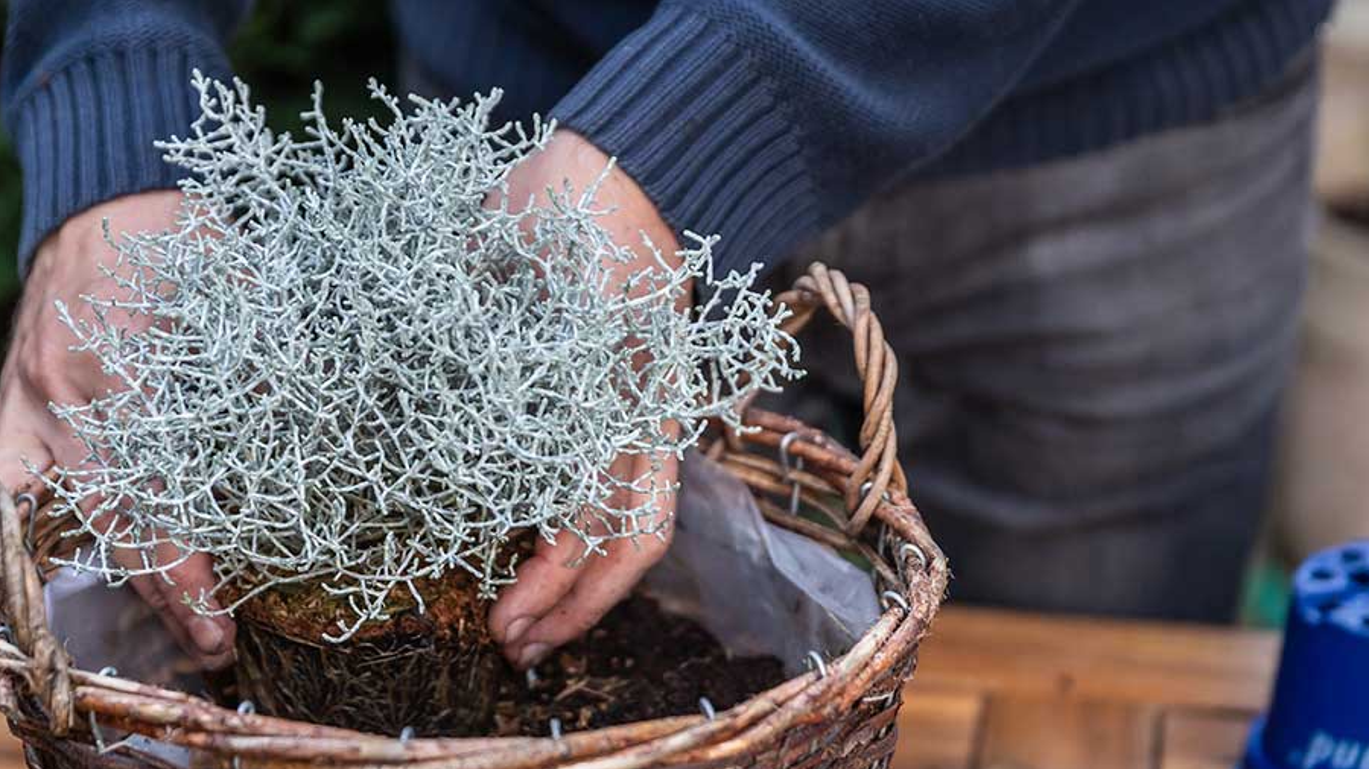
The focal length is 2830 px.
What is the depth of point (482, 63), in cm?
148.9
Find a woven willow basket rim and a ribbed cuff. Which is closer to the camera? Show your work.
Woven willow basket rim: at (511, 760), depth ≈ 92.4 cm
Ribbed cuff: at (701, 139), depth ≈ 110.9 cm
Depths: 92.4 < 110.9
Closer to the camera: woven willow basket rim
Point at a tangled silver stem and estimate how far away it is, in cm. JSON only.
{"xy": [390, 357], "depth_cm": 99.9}
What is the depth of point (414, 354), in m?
1.005
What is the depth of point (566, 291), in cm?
101.0
